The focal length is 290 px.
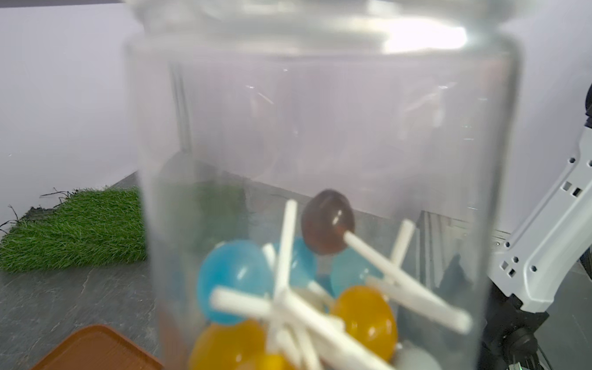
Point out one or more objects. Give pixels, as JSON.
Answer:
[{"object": "candies", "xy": [363, 321]}, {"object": "jar", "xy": [321, 165]}]

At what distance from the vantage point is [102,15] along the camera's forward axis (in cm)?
60.7

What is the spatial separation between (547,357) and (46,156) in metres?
0.900

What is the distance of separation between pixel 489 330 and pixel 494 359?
0.135 ft

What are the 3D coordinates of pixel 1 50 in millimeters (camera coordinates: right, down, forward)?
(-473, -205, 479)

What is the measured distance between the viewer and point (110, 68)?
655mm

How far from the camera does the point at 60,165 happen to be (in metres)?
0.612

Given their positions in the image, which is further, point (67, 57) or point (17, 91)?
point (67, 57)

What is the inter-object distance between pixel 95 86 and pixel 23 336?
17.37 inches

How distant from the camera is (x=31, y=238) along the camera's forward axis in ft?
1.638

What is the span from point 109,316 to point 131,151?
427mm

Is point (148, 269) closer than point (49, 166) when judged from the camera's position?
Yes

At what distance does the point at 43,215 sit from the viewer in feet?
1.872

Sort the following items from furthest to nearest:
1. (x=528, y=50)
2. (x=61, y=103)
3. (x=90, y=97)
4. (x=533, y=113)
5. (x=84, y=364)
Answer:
(x=90, y=97)
(x=61, y=103)
(x=533, y=113)
(x=528, y=50)
(x=84, y=364)

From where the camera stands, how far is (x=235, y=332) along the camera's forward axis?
81mm

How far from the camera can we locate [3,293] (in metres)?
0.478

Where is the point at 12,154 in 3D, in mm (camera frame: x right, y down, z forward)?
(-491, -53, 533)

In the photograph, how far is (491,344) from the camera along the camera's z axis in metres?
0.334
